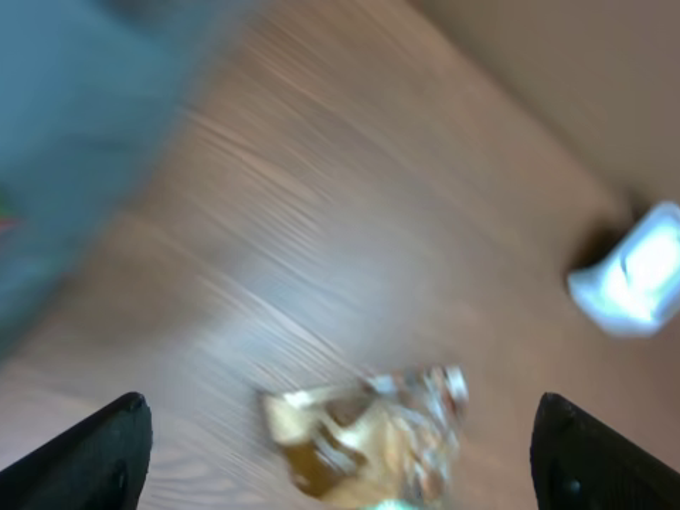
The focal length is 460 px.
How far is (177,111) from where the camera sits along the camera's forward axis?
17.62 inches

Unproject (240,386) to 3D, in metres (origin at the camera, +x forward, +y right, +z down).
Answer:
(0.450, -0.098, 0.129)

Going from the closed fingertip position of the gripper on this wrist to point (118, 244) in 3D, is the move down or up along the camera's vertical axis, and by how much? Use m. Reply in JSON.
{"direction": "up", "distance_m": 0.044}

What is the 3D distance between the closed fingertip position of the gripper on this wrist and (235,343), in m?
0.37

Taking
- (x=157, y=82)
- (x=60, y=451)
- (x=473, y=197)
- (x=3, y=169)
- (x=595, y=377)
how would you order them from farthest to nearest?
(x=595, y=377) > (x=473, y=197) > (x=157, y=82) > (x=3, y=169) > (x=60, y=451)

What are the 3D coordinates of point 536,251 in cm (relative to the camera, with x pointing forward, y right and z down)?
(56.7, 24.1, -0.4)

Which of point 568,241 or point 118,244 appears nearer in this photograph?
point 118,244

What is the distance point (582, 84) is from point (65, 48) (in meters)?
0.53

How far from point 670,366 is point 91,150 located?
2.439 feet

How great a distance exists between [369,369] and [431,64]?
1.167ft

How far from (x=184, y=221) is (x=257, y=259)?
0.08 m

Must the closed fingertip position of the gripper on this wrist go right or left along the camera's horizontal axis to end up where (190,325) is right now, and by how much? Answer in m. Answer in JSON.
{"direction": "left", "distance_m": 0.142}

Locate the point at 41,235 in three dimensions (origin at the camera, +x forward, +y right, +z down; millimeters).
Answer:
(379, -250, -16)

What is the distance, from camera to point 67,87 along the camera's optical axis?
0.39m

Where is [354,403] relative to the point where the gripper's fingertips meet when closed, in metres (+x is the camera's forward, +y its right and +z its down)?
(0.390, 0.017, 0.122)

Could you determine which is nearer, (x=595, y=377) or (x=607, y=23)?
(x=607, y=23)

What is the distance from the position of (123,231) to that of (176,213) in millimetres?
50

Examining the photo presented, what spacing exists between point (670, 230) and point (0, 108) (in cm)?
67.8

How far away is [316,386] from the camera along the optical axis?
1.553 feet

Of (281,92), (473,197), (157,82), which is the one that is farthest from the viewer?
(473,197)

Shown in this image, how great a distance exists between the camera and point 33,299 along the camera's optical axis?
1.296 feet

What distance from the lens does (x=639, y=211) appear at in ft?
2.04

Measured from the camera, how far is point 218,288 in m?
0.45

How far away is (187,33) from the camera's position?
1.491 feet

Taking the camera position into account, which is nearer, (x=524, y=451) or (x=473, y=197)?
(x=524, y=451)

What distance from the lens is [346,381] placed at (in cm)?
48.3

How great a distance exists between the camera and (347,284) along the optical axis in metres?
0.49
